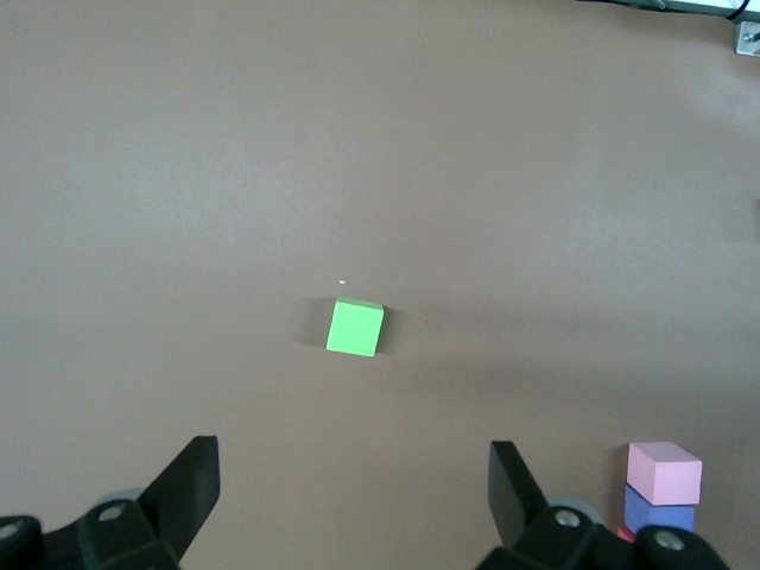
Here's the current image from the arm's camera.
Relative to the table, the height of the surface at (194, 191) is 0.0 cm.
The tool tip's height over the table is 45.8 cm.
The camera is 61.7 cm above the table.
